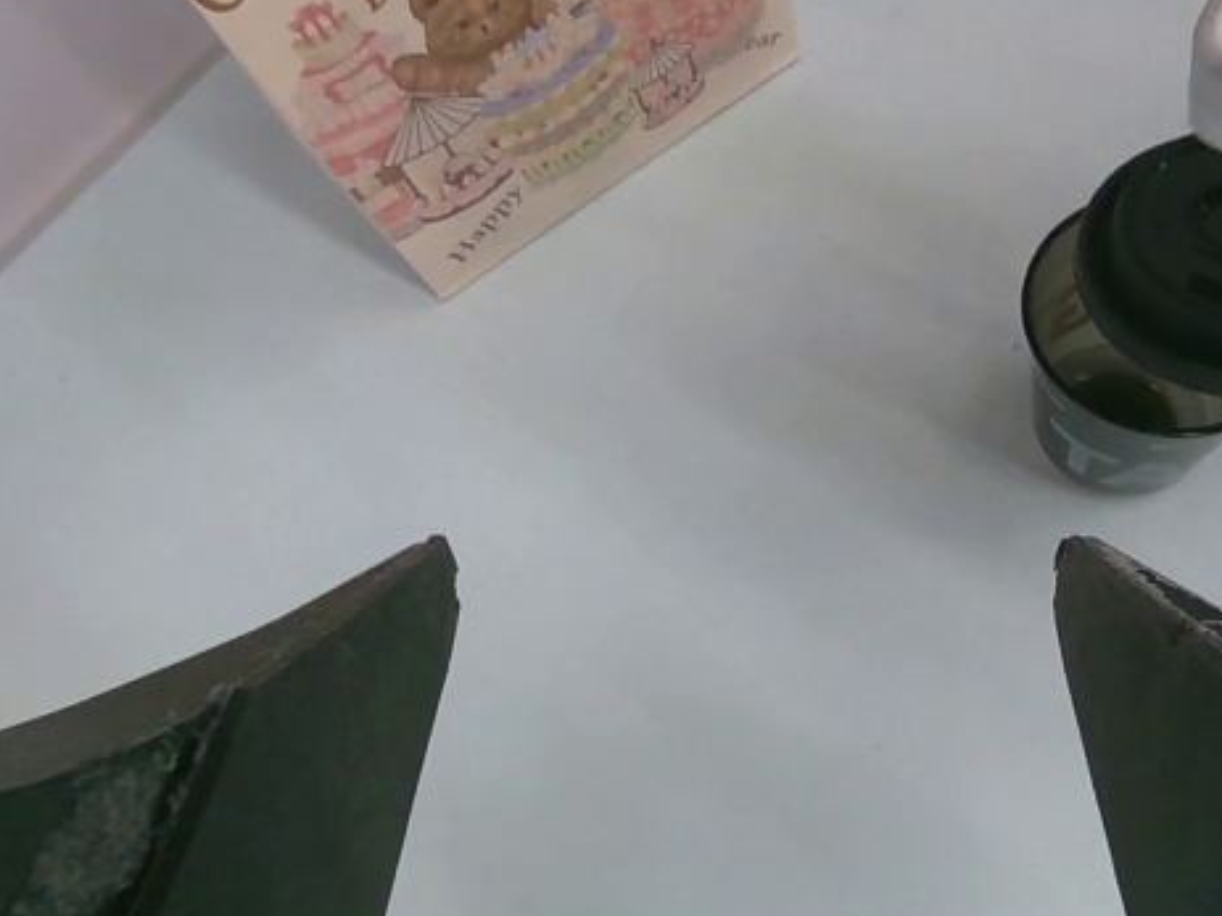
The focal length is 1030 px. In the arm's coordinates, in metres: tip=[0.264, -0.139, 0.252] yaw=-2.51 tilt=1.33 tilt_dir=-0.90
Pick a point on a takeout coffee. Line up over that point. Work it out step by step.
Takeout coffee: pixel (1088, 402)
Going straight down, the gripper lands at: (868, 784)
Error right in the image ≈ 0.077 m
Error up in the image ≈ 0.095 m
Image right, in the arm's axes = (cos(yaw), sin(yaw)) = (cos(-2.51), sin(-2.51)) = (-0.807, -0.590)
Image up, in the arm's axes = (-sin(yaw), cos(yaw)) = (0.590, -0.807)
Move = error right * image right + error up * image up = 0.077 * (-0.807, -0.590) + 0.095 * (0.590, -0.807) = (-0.006, -0.122) m
Target = tip + move = (0.264, -0.139) + (-0.006, -0.122) = (0.258, -0.261) m
Distance to move = sqrt((-0.006)^2 + (-0.122)^2) = 0.122 m
Lined up before moving (within 0.02 m)? 0.122 >= 0.02, so no
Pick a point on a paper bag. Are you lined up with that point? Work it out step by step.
Paper bag: pixel (436, 48)
Going straight down, the gripper lands at: (868, 784)
Error right in the image ≈ -0.135 m
Error up in the image ≈ 0.244 m
Image right, in the arm's axes = (cos(yaw), sin(yaw)) = (cos(-2.51), sin(-2.51)) = (-0.807, -0.590)
Image up, in the arm's axes = (-sin(yaw), cos(yaw)) = (0.590, -0.807)
Move = error right * image right + error up * image up = -0.135 * (-0.807, -0.590) + 0.244 * (0.590, -0.807) = (0.253, -0.117) m
Target = tip + move = (0.264, -0.139) + (0.253, -0.117) = (0.517, -0.256) m
Distance to move = sqrt(0.253^2 + (-0.117)^2) = 0.279 m
Lined up (within 0.02 m)? 0.279 >= 0.02, so no
